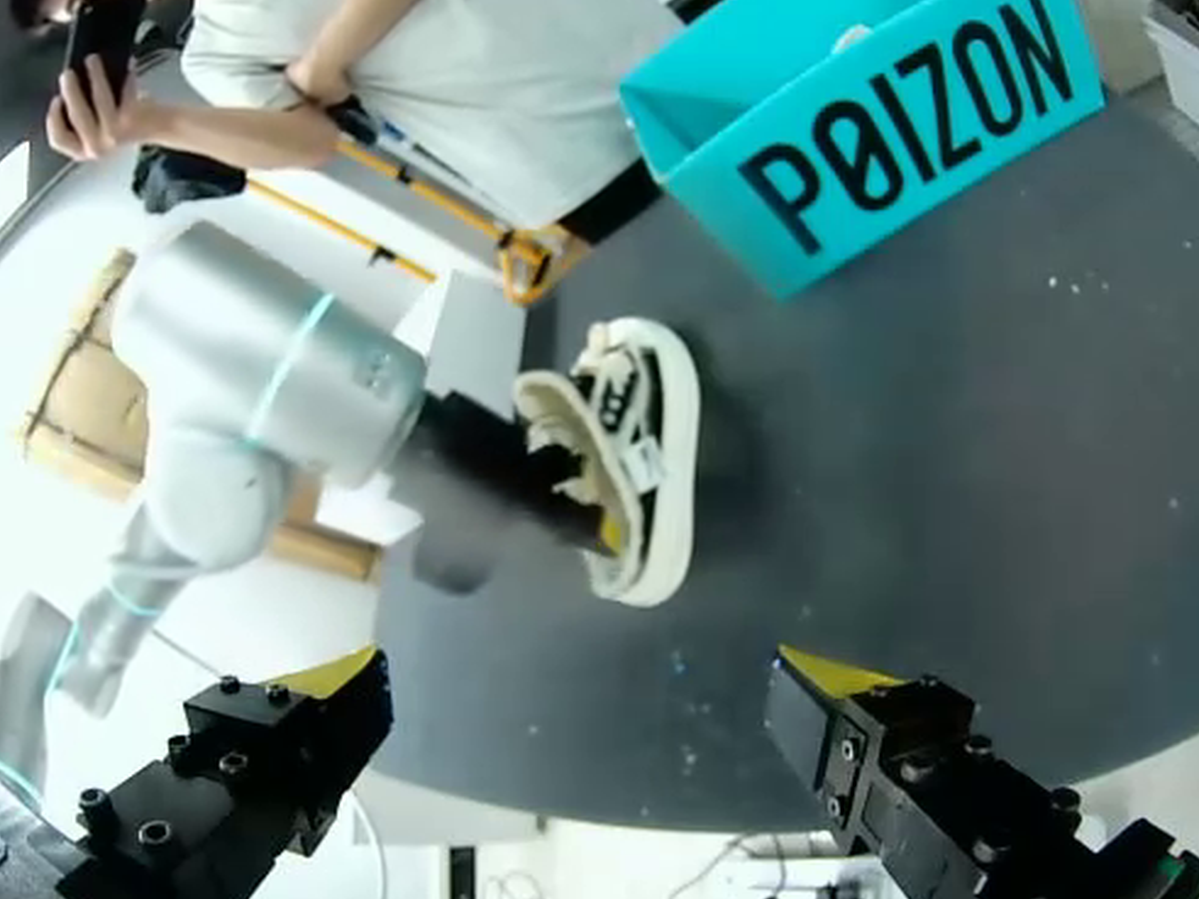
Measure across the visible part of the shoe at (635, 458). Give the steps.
True size ≈ 20.3 cm
Endpoints: (586, 345), (685, 571)
Size in pixels = √((685 − 586)² + (571 − 345)²) = 247 px
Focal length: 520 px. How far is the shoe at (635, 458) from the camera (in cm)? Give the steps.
Distance from the camera = focal length × true size ÷ size in pixels = 520 × 20.3 ÷ 247 = 42.7 cm
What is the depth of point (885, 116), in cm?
23.8
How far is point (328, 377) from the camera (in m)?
0.244
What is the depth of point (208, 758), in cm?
5.7
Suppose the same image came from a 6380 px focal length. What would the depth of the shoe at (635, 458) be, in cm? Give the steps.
Distance from the camera = focal length × true size ÷ size in pixels = 6380 × 20.3 ÷ 247 = 524.3 cm
